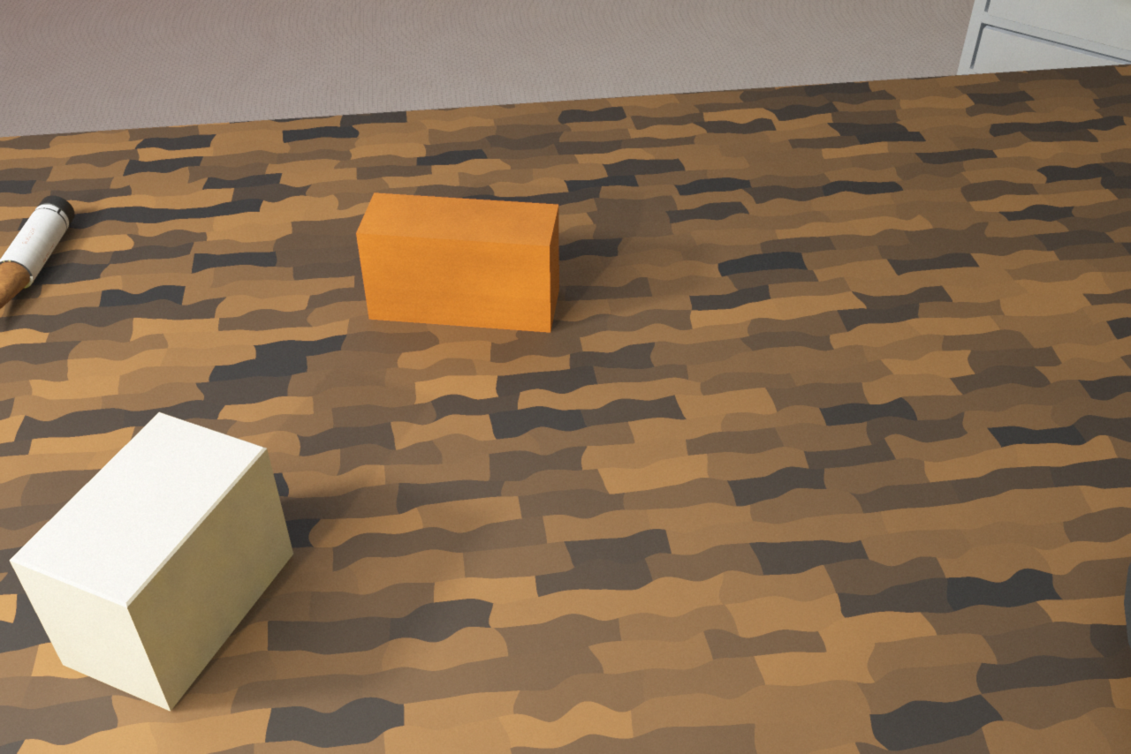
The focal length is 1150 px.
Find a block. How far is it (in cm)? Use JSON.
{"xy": [460, 261], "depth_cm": 47.8}
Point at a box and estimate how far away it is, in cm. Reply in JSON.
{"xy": [157, 558], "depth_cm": 33.6}
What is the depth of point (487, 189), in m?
0.584
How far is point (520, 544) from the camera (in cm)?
41.0
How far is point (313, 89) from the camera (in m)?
2.082
